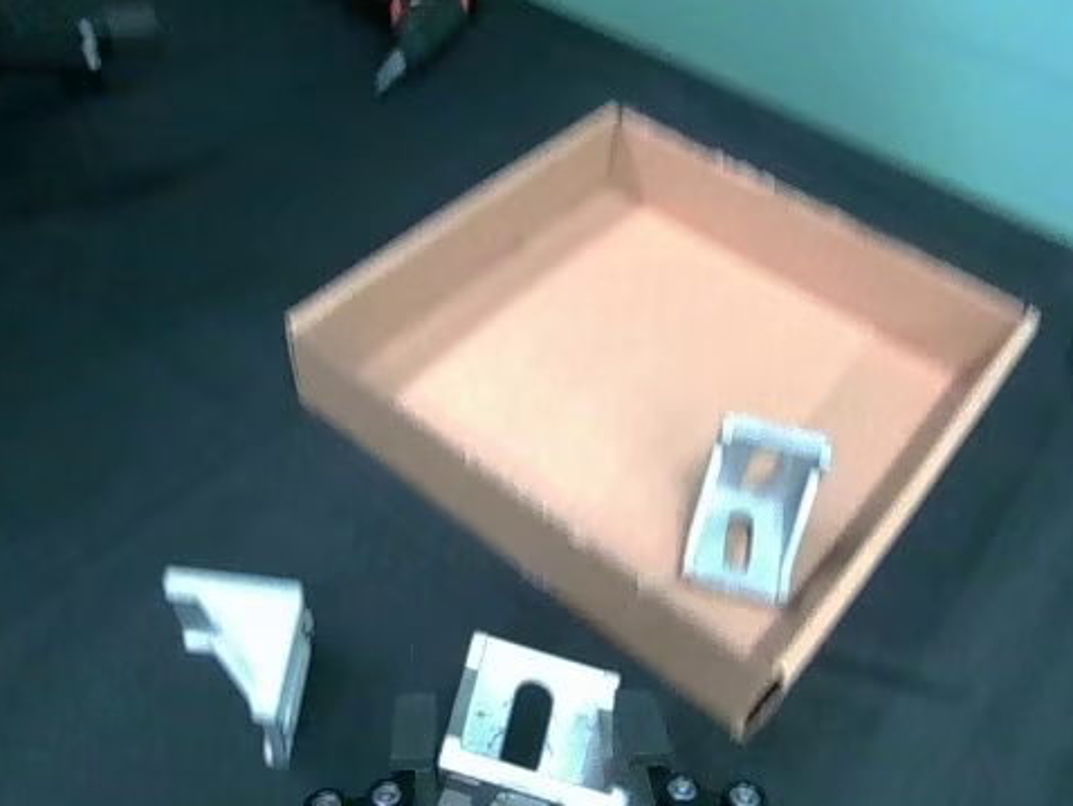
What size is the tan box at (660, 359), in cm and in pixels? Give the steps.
Real span ≈ 20.4 cm
Edges: (450, 207), (899, 533)
Span in pixels = sqrt((899 - 450)^2 + (533 - 207)^2) = 555 px
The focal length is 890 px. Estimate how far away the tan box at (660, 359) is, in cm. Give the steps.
Depth = focal length * real span / span in pixels = 890 * 20.4 / 555 = 32.7 cm
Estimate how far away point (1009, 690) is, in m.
0.28
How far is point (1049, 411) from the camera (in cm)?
35.9
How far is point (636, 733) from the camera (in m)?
0.15
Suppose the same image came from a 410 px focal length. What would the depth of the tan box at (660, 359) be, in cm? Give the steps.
Depth = focal length * real span / span in pixels = 410 * 20.4 / 555 = 15.1 cm
